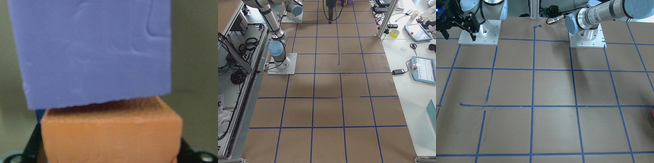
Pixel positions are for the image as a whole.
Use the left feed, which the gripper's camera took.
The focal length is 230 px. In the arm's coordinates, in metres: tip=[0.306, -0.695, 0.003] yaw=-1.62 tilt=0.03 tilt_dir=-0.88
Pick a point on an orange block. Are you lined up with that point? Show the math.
Orange block: pixel (113, 151)
Going straight down, the gripper lands at: (103, 131)
Error right in the image ~ 0.000 m
Error up in the image ~ 0.018 m (measured in the arm's xy plane; from this camera angle, the point appears below the landing spot)
Image right, in the arm's axes = (cos(yaw), sin(yaw)) = (cos(-1.62), sin(-1.62)) = (-0.049, -0.999)
Image up, in the arm's axes = (-sin(yaw), cos(yaw)) = (0.999, -0.049)
Move = error right * image right + error up * image up = 0.000 * (-0.049, -0.999) + 0.018 * (0.999, -0.049) = (0.018, -0.001) m
Goal = tip + move = (0.306, -0.695) + (0.018, -0.001) = (0.324, -0.696) m
Length of the move = sqrt(0.018**2 + (-0.001)**2) = 0.018 m
Lined up (within 0.02 m)? 0.018 < 0.02, so yes
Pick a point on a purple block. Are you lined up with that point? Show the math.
Purple block: pixel (93, 32)
Going straight down, the gripper lands at: (103, 131)
Error right in the image ~ -0.008 m
Error up in the image ~ 0.068 m
Image right, in the arm's axes = (cos(yaw), sin(yaw)) = (cos(-1.62), sin(-1.62)) = (-0.049, -0.999)
Image up, in the arm's axes = (-sin(yaw), cos(yaw)) = (0.999, -0.049)
Move = error right * image right + error up * image up = -0.008 * (-0.049, -0.999) + 0.068 * (0.999, -0.049) = (0.068, 0.005) m
Goal = tip + move = (0.306, -0.695) + (0.068, 0.005) = (0.374, -0.690) m
Length of the move = sqrt(0.068**2 + 0.005**2) = 0.068 m
Lined up (within 0.02 m)? 0.068 >= 0.02, so no
